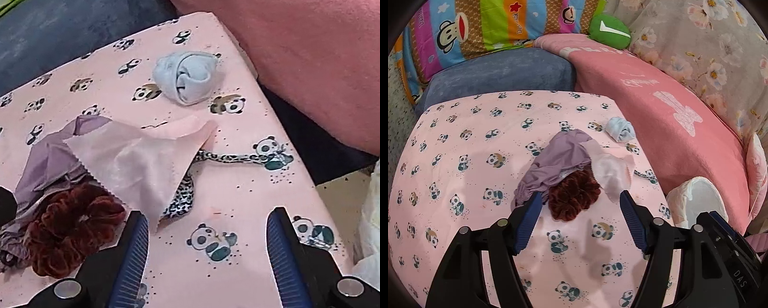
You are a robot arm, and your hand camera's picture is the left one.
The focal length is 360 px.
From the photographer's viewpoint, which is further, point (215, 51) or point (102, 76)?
point (102, 76)

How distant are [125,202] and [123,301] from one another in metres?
0.213

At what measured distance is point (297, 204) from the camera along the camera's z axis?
0.818 ft

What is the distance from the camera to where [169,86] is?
1.134ft

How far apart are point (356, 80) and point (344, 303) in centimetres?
38.4

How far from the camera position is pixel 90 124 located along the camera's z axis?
0.333 m

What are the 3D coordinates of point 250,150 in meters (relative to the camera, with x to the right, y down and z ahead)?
(0.050, -0.002, 0.296)

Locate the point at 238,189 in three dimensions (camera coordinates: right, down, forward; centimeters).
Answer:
(3.7, 2.7, 27.6)

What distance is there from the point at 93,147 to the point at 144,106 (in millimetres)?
102

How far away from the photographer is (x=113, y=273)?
9.1cm

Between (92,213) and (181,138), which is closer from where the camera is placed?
(92,213)

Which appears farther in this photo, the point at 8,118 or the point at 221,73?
the point at 8,118

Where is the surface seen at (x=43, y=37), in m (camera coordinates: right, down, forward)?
(-0.311, -0.241, 0.681)

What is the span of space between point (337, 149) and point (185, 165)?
1.207ft

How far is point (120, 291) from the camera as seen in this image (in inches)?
3.45

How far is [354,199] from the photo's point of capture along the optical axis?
0.478 meters

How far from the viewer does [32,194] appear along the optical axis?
280 mm

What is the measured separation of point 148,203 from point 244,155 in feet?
0.275

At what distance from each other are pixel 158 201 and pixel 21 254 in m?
0.137

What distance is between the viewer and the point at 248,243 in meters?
0.244

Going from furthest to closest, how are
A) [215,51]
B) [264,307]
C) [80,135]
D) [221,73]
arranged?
[215,51] → [221,73] → [80,135] → [264,307]

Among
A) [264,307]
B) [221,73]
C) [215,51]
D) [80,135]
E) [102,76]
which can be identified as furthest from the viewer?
[102,76]

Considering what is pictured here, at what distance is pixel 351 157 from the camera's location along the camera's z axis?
553mm
